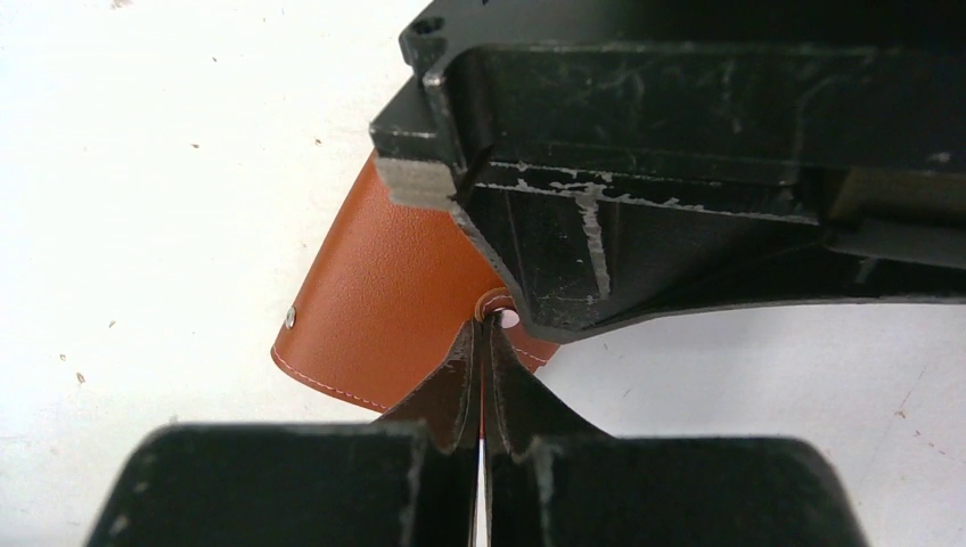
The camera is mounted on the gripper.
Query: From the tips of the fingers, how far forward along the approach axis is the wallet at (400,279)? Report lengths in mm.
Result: Around 8 mm forward.
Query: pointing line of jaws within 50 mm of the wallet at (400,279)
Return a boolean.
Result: true
